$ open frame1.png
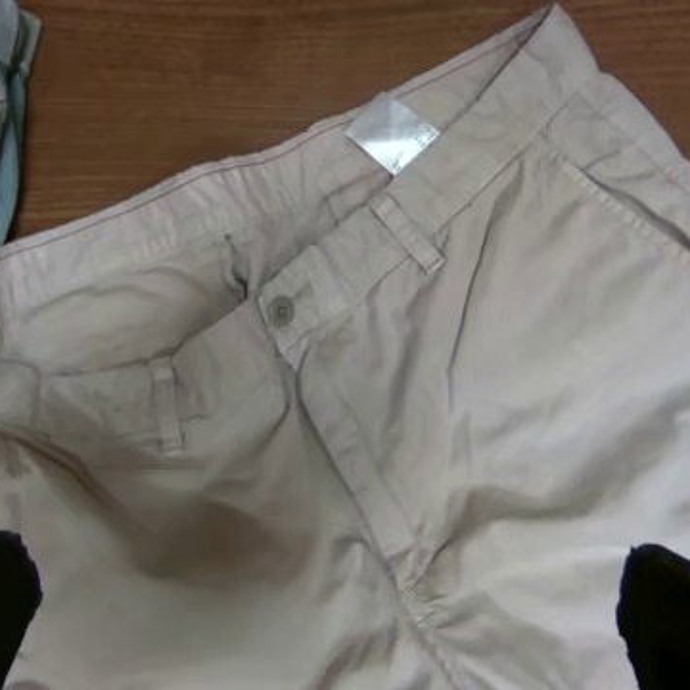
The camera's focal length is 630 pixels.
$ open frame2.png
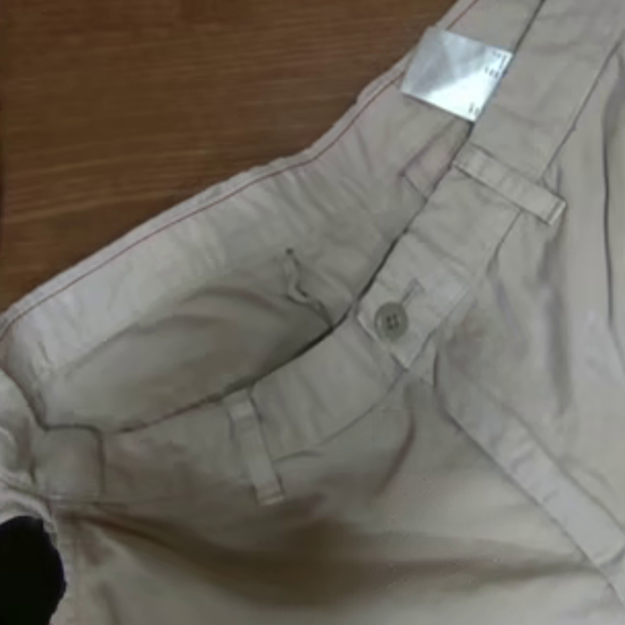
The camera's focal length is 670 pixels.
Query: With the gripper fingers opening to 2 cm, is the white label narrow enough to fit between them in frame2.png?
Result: no
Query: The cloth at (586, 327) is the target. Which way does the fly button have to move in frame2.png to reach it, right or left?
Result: right
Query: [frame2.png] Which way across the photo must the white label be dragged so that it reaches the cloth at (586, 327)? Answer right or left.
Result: right
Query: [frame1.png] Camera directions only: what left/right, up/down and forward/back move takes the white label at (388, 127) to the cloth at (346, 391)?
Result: left: 2.5 cm, down: 15.5 cm and back: 0.4 cm
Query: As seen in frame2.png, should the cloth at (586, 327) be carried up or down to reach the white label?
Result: up
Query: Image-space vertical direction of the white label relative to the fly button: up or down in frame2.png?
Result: up
